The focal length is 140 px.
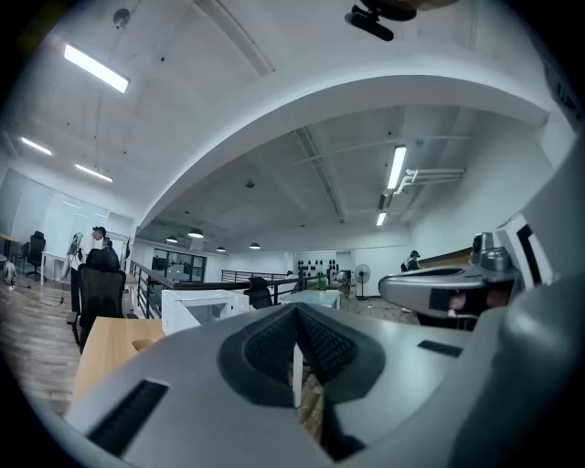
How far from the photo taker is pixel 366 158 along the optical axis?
230.8 centimetres

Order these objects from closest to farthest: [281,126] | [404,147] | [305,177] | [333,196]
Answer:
[281,126] < [404,147] < [305,177] < [333,196]

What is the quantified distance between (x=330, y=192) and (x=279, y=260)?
10.555ft

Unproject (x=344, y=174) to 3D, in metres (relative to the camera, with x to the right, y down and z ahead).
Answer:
(1.111, -1.330, 2.789)

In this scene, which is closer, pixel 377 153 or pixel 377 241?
pixel 377 153

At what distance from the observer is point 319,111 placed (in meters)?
0.69

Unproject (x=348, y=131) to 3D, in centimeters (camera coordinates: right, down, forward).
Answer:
(87.1, -163.6, 179.4)

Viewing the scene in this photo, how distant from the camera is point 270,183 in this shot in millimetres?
2887

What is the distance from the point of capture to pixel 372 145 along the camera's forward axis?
199.0 centimetres

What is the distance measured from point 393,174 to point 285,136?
6.405 ft

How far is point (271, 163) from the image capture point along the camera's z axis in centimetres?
237.2

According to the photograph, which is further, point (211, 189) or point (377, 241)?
point (377, 241)

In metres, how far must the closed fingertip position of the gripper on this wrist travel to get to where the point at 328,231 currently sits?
5.29

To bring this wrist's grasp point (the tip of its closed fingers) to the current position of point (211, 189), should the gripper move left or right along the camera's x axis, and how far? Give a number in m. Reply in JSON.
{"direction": "left", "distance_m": 1.934}

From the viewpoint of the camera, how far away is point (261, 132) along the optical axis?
861 millimetres

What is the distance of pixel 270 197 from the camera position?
3.39 metres

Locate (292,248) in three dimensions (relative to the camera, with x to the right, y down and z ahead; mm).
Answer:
(-56, 525, 5280)

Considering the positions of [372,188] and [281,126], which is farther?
[372,188]

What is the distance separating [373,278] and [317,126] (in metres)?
5.20

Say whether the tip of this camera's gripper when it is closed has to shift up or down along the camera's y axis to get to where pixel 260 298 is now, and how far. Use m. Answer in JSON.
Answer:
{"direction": "down", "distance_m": 0.692}

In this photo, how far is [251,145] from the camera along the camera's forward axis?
3.184 feet

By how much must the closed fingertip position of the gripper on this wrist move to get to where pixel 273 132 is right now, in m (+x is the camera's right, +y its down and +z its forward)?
(-0.150, -0.794, 0.747)

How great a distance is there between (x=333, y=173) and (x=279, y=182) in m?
1.19

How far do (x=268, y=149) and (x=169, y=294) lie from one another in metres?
2.34

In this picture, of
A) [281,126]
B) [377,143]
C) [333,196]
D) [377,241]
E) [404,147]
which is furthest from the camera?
[377,241]

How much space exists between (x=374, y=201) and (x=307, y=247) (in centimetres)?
280.9

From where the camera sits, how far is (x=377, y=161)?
91.01 inches
